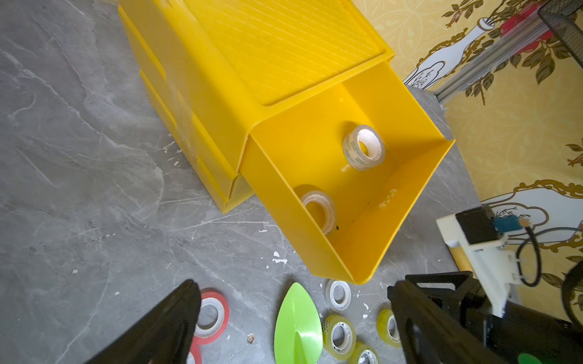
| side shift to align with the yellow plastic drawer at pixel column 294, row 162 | 0.002 metres to the right |
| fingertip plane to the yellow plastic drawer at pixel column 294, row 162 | 0.126 metres |
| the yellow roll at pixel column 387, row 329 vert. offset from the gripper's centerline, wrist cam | 0.257 metres down |
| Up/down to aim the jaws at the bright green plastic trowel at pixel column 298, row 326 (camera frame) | down |
